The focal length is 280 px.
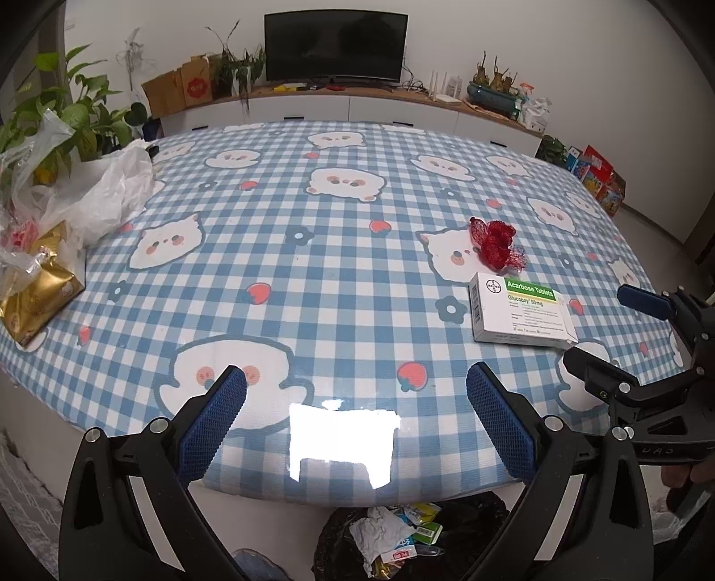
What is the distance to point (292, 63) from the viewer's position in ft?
3.443

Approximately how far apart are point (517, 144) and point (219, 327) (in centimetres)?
172.7

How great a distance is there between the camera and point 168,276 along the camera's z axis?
9.18 inches

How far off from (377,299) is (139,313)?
23.0cm

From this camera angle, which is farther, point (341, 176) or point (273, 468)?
point (341, 176)

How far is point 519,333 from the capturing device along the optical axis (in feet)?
0.644

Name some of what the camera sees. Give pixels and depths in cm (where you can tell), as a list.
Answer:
- red net (493, 244)
- gold packet (38, 295)
- black-lined trash bin (411, 541)
- box (521, 314): 20.6 cm
- TV (335, 49)

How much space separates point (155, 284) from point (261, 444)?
0.190 m

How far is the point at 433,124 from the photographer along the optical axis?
121.5 centimetres

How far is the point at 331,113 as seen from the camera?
1191mm

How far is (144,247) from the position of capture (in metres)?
0.255

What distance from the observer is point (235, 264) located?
0.247m

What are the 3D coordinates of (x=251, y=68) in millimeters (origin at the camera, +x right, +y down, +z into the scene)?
(-538, -1172, 996)

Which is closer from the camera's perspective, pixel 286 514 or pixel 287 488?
pixel 287 488

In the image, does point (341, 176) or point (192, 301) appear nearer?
point (192, 301)

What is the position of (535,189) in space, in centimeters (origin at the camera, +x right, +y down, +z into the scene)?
(33.3, -19.3, 40.3)

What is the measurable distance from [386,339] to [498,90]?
5.391ft

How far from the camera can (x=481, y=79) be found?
106.8cm
